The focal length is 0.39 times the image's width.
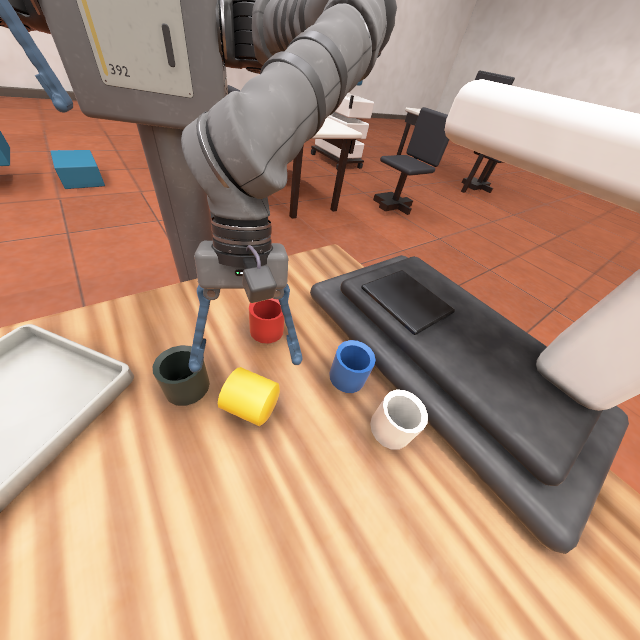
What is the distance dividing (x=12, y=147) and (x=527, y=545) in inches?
186.23

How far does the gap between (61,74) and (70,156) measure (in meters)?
3.374

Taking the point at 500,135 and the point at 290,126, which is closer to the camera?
the point at 290,126

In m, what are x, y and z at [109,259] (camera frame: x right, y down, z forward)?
(-1.433, -0.412, 1.822)

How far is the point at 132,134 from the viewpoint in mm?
3611

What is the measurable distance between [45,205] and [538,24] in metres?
10.889

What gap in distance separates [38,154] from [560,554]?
4.510 m

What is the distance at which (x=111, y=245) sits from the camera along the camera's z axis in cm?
192.8

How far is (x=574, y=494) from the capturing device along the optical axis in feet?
1.294

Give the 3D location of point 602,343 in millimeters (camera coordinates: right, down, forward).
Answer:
(417, 35, 395)

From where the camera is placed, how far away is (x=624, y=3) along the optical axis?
557.7cm

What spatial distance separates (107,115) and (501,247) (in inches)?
134.05

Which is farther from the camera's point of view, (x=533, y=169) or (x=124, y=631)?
(x=533, y=169)

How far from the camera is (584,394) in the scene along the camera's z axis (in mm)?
434

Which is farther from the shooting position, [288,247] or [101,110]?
[288,247]

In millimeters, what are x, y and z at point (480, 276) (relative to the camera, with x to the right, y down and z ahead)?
(1457, -395, 2429)

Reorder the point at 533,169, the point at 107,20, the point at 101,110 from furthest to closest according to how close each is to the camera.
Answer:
1. the point at 101,110
2. the point at 107,20
3. the point at 533,169

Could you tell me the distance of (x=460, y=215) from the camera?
3.407 meters

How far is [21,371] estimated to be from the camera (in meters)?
0.439

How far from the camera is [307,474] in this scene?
40.3 cm

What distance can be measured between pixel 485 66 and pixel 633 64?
10.839 feet

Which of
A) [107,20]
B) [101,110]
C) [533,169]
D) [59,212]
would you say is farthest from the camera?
[59,212]

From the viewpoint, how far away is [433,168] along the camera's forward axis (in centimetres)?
280.3
